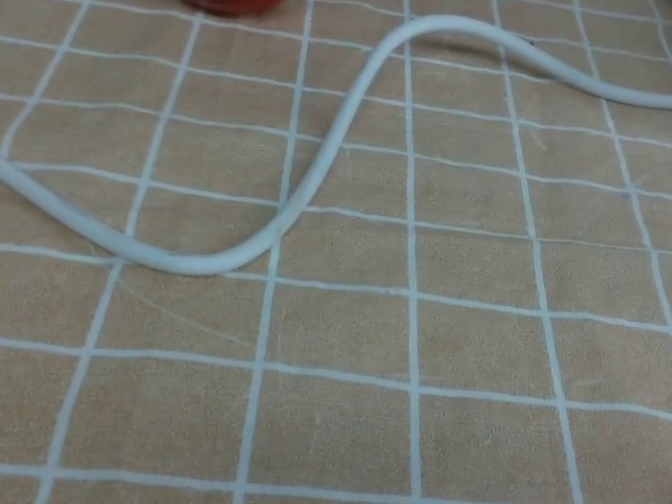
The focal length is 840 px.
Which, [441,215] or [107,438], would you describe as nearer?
[107,438]

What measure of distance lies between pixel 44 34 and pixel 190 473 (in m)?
0.211

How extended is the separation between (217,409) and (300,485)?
0.108 feet

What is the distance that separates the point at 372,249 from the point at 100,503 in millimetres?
127

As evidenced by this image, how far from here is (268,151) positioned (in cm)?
32.6

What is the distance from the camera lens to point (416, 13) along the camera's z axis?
0.427m

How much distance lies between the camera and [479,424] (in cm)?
24.8

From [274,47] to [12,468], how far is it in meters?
0.225

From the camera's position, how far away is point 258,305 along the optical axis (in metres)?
0.268

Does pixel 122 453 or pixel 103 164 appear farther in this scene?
pixel 103 164

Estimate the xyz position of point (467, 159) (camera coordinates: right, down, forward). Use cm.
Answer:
(5.5, -3.8, 34.6)

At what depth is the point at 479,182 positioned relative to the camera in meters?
0.336

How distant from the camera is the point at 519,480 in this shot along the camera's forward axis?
0.773 ft

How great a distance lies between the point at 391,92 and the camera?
37.2 centimetres

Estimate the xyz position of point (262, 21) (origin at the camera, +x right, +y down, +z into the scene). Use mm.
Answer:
(-33, -105, 394)

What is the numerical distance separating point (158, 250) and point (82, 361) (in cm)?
4.6

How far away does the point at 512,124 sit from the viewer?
37.0 cm

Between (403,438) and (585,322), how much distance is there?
88 mm

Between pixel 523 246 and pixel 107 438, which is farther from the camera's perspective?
pixel 523 246

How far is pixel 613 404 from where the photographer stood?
262 millimetres

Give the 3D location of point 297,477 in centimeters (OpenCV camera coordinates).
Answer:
(-1.0, 6.1, 22.6)
